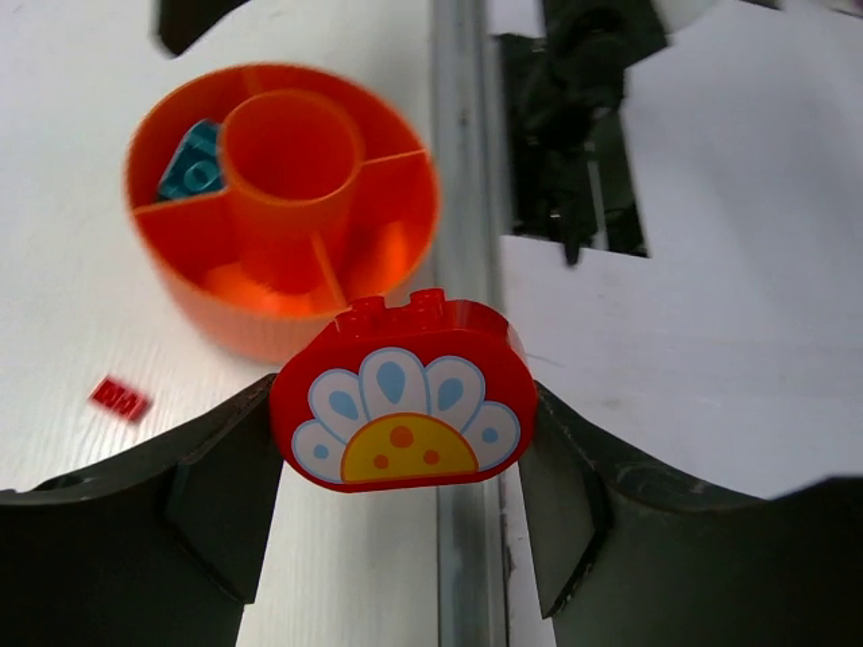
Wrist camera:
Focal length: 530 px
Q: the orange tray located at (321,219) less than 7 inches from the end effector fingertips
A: Yes.
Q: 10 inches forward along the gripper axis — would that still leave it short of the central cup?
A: No.
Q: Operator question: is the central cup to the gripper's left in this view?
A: Yes.
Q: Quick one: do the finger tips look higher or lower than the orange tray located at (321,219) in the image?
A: Lower.
